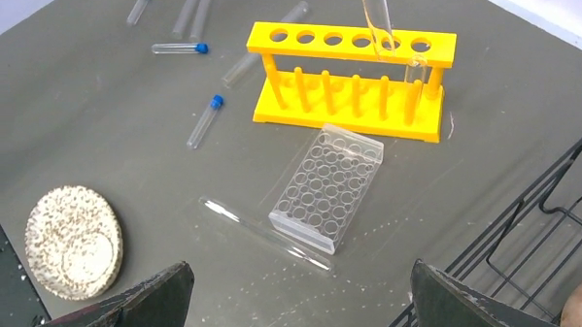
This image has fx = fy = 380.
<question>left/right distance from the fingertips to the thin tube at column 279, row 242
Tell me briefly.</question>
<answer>About 31mm left.</answer>
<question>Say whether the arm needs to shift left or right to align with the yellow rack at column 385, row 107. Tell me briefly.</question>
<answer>Right!</answer>
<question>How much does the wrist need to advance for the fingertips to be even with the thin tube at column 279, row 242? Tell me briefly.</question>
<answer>180mm more.</answer>
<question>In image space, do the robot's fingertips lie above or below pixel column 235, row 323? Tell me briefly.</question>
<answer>In the picture, the robot's fingertips are above pixel column 235, row 323.</answer>
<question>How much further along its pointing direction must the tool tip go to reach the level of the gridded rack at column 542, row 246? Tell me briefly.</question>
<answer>Something like 152mm.</answer>
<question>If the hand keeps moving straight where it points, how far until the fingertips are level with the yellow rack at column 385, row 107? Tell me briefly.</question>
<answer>Something like 307mm.</answer>
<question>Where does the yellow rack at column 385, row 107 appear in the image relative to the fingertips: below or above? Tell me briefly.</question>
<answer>The yellow rack at column 385, row 107 appears above the fingertips in the image.</answer>
